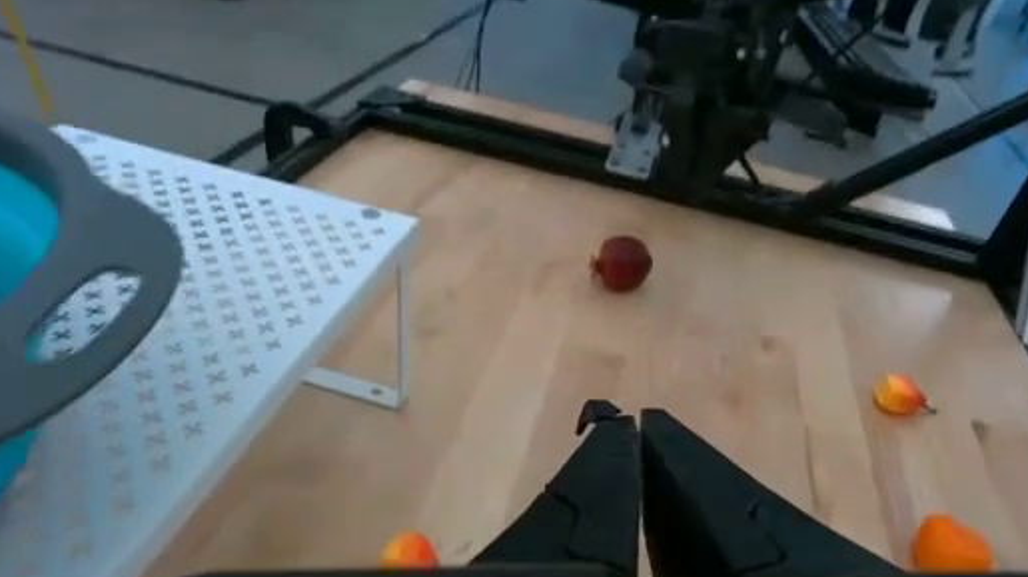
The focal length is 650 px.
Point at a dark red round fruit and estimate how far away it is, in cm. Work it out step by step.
Location: (623, 262)
Edges: (602, 243), (642, 283)
Span in pixels = √((642 − 602)² + (283 − 243)²) = 57 px
Real span ≈ 4.8 cm
Distance = focal length × real span / span in pixels = 650 × 4.8 / 57 = 54.7 cm
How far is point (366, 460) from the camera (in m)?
0.39
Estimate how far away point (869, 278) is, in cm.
66.7
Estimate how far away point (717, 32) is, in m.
0.43
